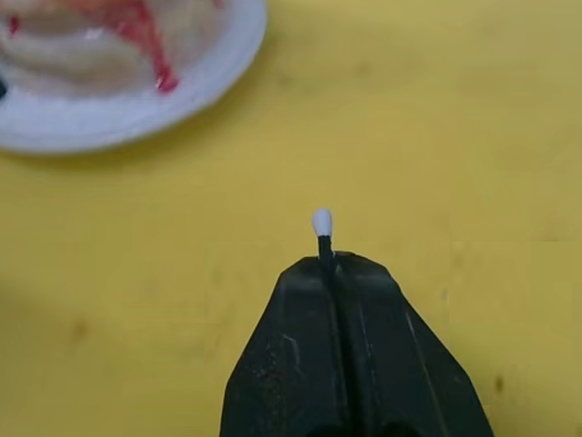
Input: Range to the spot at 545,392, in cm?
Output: 11 centimeters.
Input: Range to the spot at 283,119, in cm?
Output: 17 centimeters.
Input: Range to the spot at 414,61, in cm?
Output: 18 centimeters.
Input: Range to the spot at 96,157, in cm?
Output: 16 centimeters.
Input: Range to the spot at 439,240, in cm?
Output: 14 centimeters.
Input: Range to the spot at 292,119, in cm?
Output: 17 centimeters.
